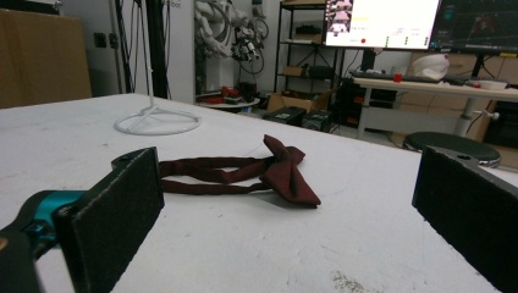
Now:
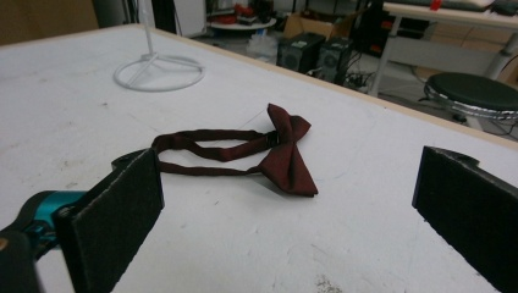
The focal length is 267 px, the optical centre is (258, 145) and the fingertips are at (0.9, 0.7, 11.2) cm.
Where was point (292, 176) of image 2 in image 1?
[294, 187]
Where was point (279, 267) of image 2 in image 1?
[291, 267]
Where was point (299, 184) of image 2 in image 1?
[302, 194]
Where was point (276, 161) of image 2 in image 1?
[278, 173]
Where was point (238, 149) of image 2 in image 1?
[239, 172]
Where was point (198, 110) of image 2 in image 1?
[197, 147]
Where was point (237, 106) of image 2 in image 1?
[234, 144]
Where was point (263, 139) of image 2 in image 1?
[262, 163]
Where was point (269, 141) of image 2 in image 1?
[268, 164]
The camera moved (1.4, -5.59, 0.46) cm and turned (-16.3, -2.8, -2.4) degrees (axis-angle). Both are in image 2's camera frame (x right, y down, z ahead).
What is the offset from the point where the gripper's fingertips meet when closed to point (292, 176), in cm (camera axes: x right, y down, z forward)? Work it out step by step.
In image 1: (294, 187)
Lens distortion: small
Corrected for the turn = (294, 187) rotated by (16.3, 2.8, 2.4) degrees = (307, 112)
Shift in y = 112 − 176 = -64 px
Pixels from centre = 112 − 145 = -33 px
Depth = (focal length × move down − pixels from centre × move ahead) ÷ shift = (267 × (-5.59) − (-33) × 0.46) ÷ (-64) = (-1492.53 − (-15.18)) ÷ (-64) = -1477.35 ÷ (-64) = 23.1 cm
Right of the camera = (x − centre x) × depth ÷ focal length = (292 − 258) × 23.1 ÷ 267 = 2.9 cm
Down from the camera = (y − centre y) × depth ÷ focal length = (176 − 145) × 23.1 ÷ 267 = 2.7 cm
From the fingertips = (right, down, depth) − fingertips = (2.9, 2.7, 23.1) − (0.9, 0.7, 11.2) = (2.0, 2.0, 11.9) cm
Between the fingers? no
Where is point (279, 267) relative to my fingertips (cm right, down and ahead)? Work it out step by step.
In image 1: (291, 267)
Lens distortion: small
Corrected for the turn = (291, 267) rotated by (16.3, 2.8, 2.4) degrees = (298, 186)
Shift in y = 186 − 267 = -81 px
Pixels from centre = 186 − 145 = 41 px
Depth = (focal length × move down − pixels from centre × move ahead) ÷ shift = (267 × (-5.59) − 41 × 0.46) ÷ (-81) = (-1492.53 − 18.86) ÷ (-81) = -1511.39 ÷ (-81) = 18.7 cm
Right of the camera = (x − centre x) × depth ÷ focal length = (279 − 258) × 18.7 ÷ 267 = 1.5 cm
Down from the camera = (y − centre y) × depth ÷ focal length = (267 − 145) × 18.7 ÷ 267 = 8.5 cm
From the fingertips = (right, down, depth) − fingertips = (1.5, 8.5, 18.7) − (0.9, 0.7, 11.2) = (0.6, 7.8, 7.5) cm
Between the fingers? no
